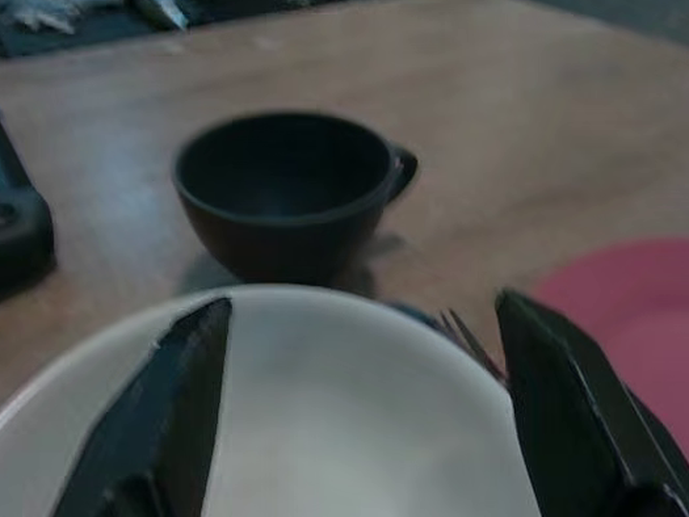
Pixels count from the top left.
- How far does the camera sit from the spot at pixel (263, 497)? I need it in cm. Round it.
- 18 centimetres
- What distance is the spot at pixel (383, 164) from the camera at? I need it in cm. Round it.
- 24 centimetres
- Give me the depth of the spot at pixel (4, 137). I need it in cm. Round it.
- 33 centimetres
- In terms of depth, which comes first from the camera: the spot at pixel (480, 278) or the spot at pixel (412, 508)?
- The spot at pixel (412, 508)
